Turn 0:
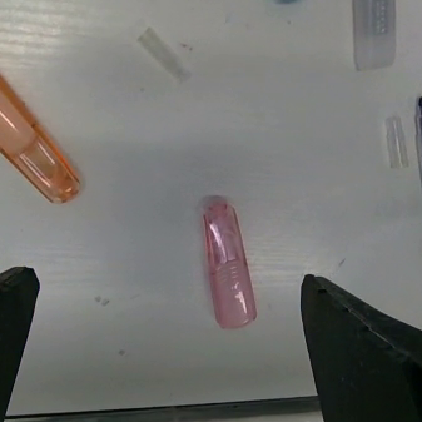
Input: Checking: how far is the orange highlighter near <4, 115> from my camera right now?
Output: 25.4 cm
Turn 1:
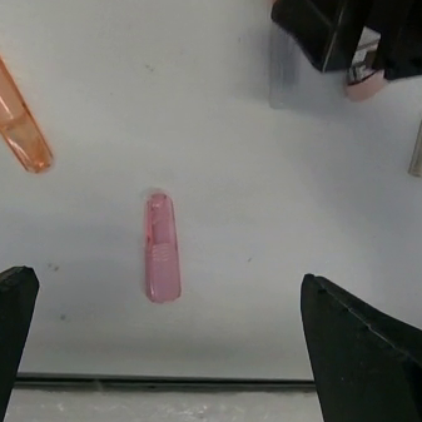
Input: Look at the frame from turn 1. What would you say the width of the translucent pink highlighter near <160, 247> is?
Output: 2.6 cm
